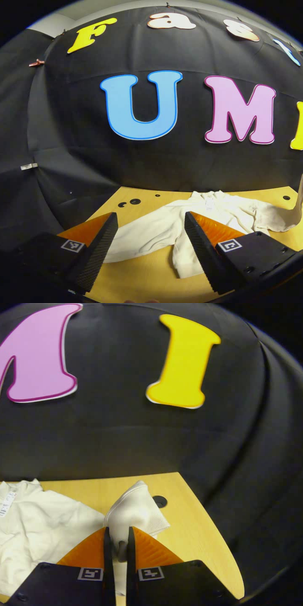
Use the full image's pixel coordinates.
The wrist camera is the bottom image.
<question>Report the depth value at the spot at (140, 446). In millimeters, please.</question>
<answer>421 millimeters</answer>
<question>Report the depth value at the cream long-sleeved garment @ (15, 529). In millimeters, please.</question>
<answer>212 millimeters</answer>
<question>Report the depth value at the spot at (65, 567). In millimeters, please.</question>
<answer>50 millimeters</answer>
<question>Report the depth value at the spot at (120, 383). In millimeters, please.</question>
<answer>274 millimeters</answer>
<question>Report the depth value at the spot at (110, 365). In millimeters, please.</question>
<answer>240 millimeters</answer>
<question>Report the depth value at the spot at (102, 543). In millimeters, please.</question>
<answer>96 millimeters</answer>
<question>Which has the larger distance to the camera, the spot at (104, 491) or the spot at (47, 550)?</question>
<answer>The spot at (104, 491)</answer>
<question>Estimate the true distance between the cream long-sleeved garment @ (15, 529) and the spot at (120, 383). In millimeters, please.</question>
<answer>490 millimeters</answer>
